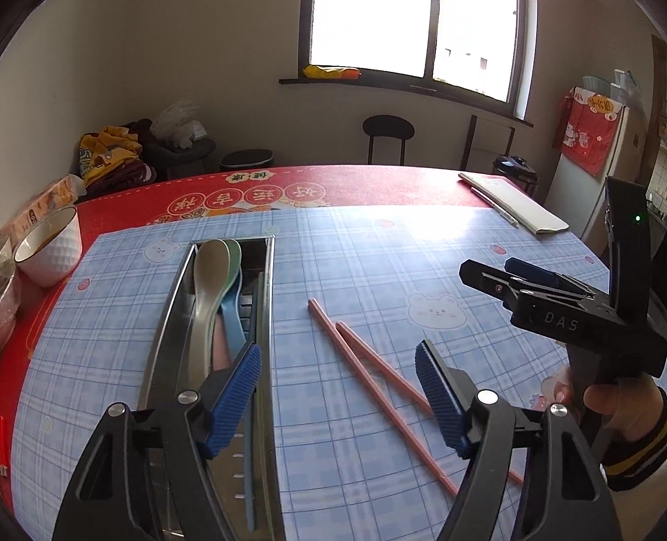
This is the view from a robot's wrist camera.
Q1. between the surface at (442, 223) and the steel tray at (166, 315) which is further from camera
A1. I think the surface at (442, 223).

Q2. between the pink chopsticks at (365, 372) and the surface at (430, 96) which is further from camera
A2. I think the surface at (430, 96).

Q3. between the surface at (346, 488) and the surface at (371, 142) which is further from camera
A3. I think the surface at (371, 142).

